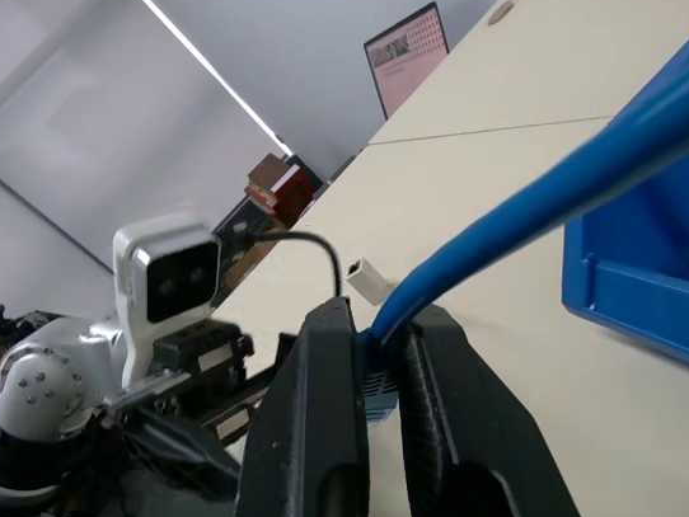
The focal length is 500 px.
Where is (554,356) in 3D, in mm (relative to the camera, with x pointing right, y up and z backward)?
(105, -49, -253)

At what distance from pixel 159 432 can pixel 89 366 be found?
0.10m

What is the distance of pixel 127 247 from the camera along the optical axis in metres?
0.22

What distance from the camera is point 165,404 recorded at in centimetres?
21.9

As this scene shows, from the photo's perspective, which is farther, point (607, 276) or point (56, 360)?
point (56, 360)

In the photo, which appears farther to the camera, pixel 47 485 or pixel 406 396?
pixel 47 485

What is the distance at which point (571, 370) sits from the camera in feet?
0.79

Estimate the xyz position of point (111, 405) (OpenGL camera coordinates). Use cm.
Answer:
(-10.6, -6.7, -22.2)

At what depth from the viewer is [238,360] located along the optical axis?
0.803 ft

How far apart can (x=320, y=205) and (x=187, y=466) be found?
533 millimetres

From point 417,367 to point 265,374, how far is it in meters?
0.20

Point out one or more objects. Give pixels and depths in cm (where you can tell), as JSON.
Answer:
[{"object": "white coupler", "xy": [366, 280], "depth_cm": 39.1}, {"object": "blue cable", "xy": [530, 211]}]

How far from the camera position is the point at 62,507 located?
318 mm

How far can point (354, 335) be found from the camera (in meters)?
0.08

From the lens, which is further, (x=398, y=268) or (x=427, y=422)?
(x=398, y=268)

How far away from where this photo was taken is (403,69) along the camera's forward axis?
0.96m

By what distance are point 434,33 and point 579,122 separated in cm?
54.5

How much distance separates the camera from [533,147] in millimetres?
406
